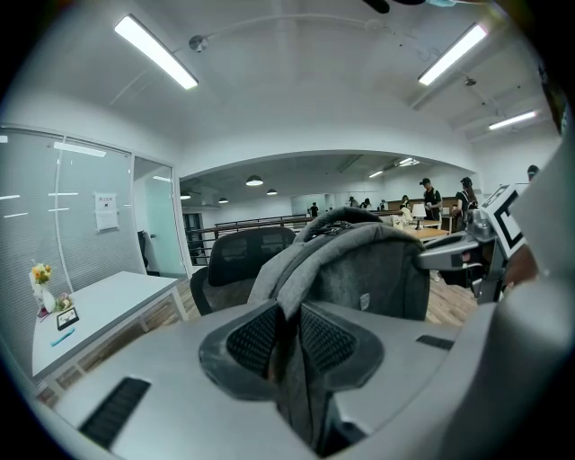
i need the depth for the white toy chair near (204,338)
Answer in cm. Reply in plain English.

There isn't a white toy chair in this view.

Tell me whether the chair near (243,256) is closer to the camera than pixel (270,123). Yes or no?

Yes.

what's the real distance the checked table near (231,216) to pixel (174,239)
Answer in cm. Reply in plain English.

I'd need a view that shows the checked table, and this one doesn't.

